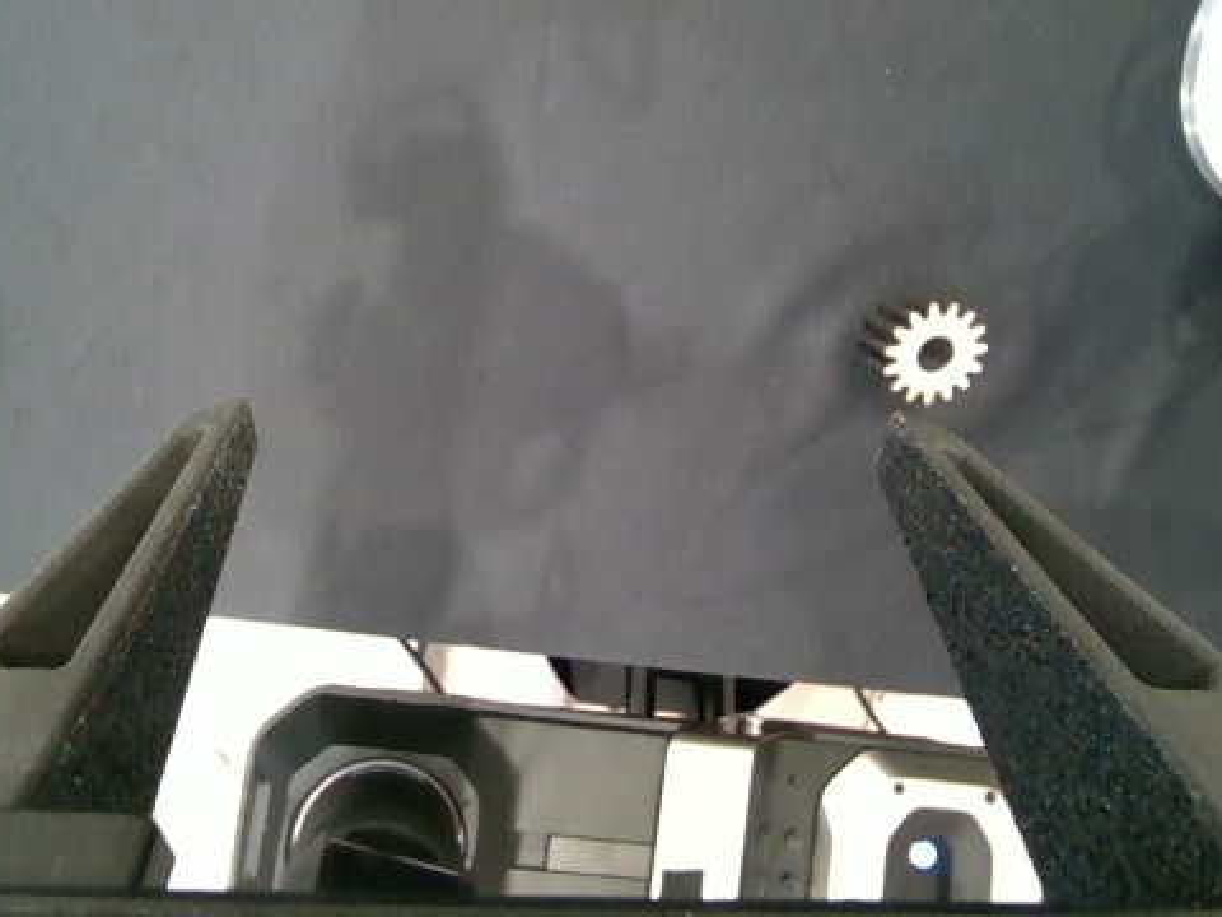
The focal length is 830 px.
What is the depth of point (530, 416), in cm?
36.0
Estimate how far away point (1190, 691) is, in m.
0.077
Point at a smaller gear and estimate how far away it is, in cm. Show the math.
Pixel: (920, 340)
Endpoints: (922, 307), (927, 404)
Apparent size = √((927 - 922)² + (404 - 307)²) = 97 px
Real size ≈ 4.0 cm
Distance from the camera = focal length · real size / apparent size = 830 · 4.0 / 97 = 34.2 cm
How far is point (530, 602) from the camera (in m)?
0.394
